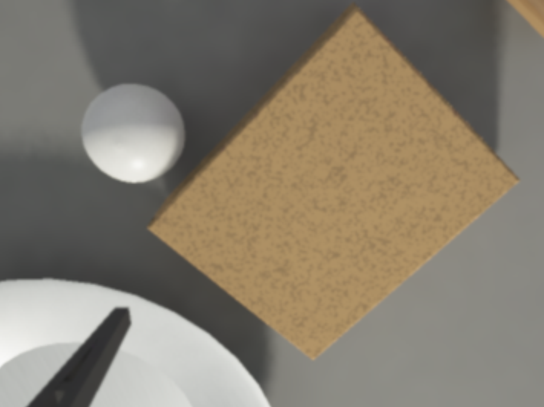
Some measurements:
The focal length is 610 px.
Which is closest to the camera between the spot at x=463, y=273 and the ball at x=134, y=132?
the ball at x=134, y=132
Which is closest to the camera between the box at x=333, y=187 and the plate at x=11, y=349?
the box
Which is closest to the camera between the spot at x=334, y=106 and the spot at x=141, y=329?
the spot at x=334, y=106
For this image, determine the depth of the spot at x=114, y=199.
20.5 centimetres
